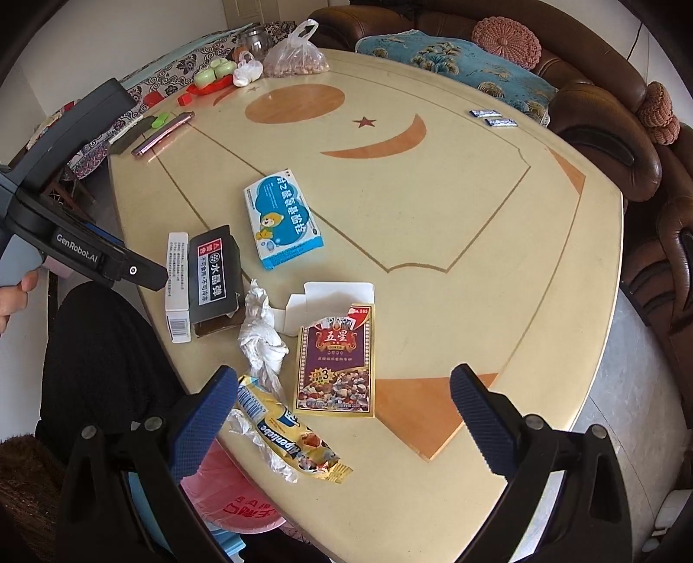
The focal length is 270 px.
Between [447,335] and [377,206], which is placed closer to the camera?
[447,335]

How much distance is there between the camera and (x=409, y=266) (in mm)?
247

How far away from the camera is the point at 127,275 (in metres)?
0.125

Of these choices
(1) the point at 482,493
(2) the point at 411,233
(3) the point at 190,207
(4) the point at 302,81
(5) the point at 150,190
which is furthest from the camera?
(4) the point at 302,81

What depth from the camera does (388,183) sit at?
0.973 feet

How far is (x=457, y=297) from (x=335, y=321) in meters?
0.117

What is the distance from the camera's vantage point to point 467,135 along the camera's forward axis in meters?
0.345

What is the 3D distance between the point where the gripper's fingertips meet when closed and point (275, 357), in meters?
0.084

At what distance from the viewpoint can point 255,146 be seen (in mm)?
353

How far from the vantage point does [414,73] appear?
1.573 feet

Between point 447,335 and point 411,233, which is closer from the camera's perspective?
point 447,335

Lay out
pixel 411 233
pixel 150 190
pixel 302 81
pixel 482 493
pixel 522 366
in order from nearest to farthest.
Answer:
pixel 482 493 < pixel 522 366 < pixel 411 233 < pixel 150 190 < pixel 302 81

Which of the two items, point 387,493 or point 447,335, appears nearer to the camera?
point 387,493

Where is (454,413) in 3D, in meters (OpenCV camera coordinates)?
(0.091, 0.099, 0.188)

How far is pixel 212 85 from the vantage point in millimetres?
489

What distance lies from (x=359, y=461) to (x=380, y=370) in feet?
0.255

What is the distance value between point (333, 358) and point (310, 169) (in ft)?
0.794

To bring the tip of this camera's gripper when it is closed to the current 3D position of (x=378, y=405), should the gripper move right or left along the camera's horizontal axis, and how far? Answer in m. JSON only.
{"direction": "right", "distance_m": 0.027}

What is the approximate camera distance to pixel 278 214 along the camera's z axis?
25.5 cm

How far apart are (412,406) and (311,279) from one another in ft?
0.470

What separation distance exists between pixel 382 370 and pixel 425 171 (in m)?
0.250

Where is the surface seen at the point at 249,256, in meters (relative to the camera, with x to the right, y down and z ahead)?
(-0.097, -0.037, 0.263)

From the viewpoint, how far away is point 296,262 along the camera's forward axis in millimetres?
256

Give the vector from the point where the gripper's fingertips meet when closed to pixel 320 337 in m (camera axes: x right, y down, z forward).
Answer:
(-0.018, -0.002, 0.071)

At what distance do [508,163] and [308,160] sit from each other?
30.1 centimetres

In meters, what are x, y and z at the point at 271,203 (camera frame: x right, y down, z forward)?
(-0.074, -0.093, 0.262)

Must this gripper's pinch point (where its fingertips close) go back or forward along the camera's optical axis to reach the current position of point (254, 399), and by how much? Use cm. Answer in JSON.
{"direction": "forward", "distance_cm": 4.3}
